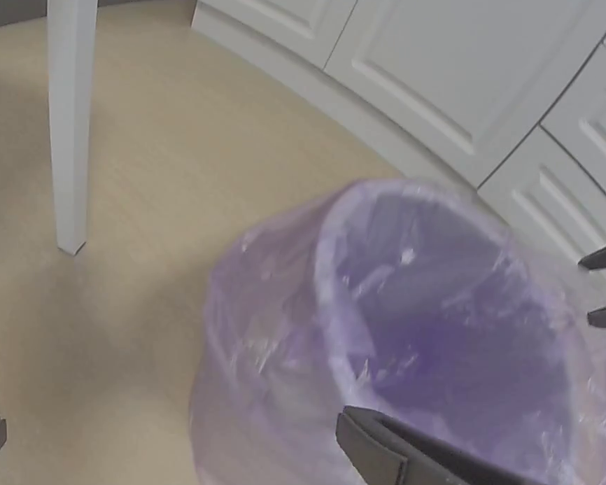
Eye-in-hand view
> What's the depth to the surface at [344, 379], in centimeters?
~15.2 centimeters
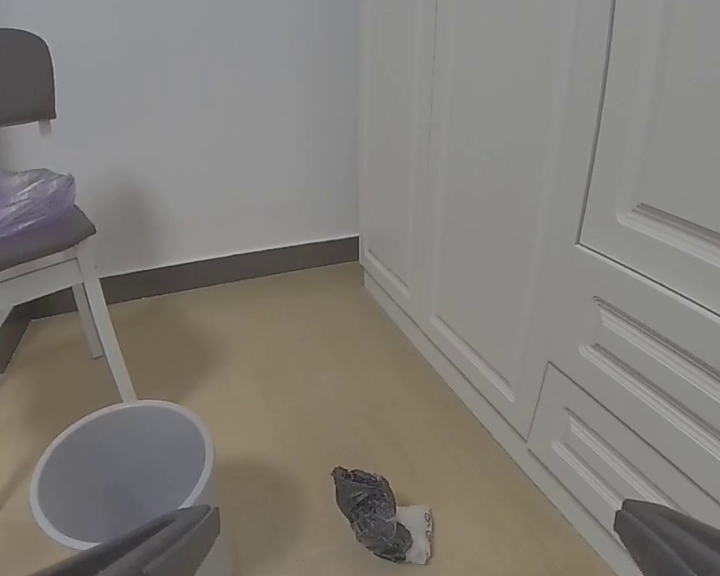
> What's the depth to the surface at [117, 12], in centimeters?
~96.3 centimeters
